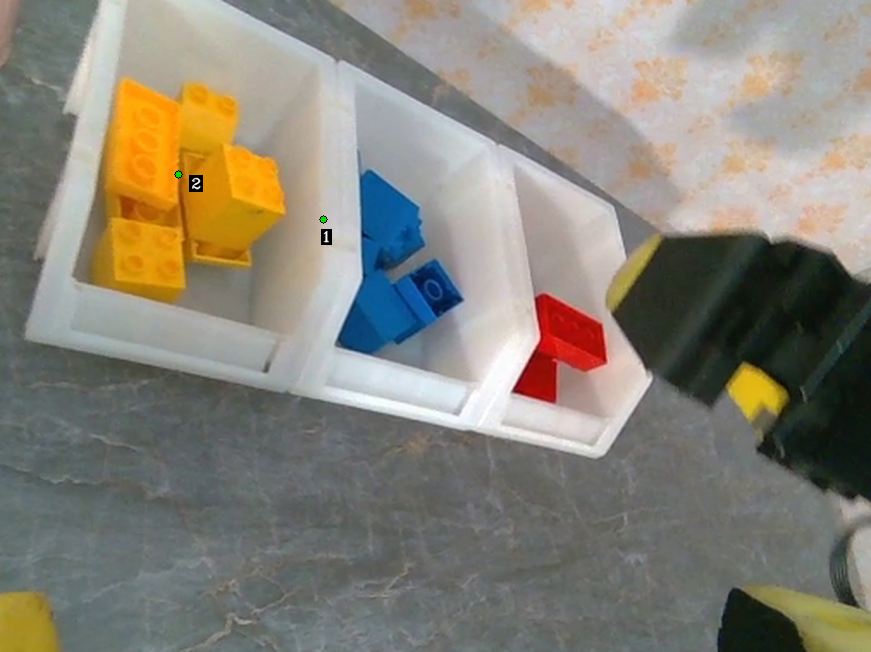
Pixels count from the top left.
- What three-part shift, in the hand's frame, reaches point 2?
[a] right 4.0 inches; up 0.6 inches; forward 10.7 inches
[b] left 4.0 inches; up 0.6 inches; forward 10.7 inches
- [b] left 4.0 inches; up 0.6 inches; forward 10.7 inches
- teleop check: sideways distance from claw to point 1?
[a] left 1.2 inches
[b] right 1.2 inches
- [a] left 1.2 inches
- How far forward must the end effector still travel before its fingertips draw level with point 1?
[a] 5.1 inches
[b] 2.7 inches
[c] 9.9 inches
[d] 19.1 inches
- [c] 9.9 inches
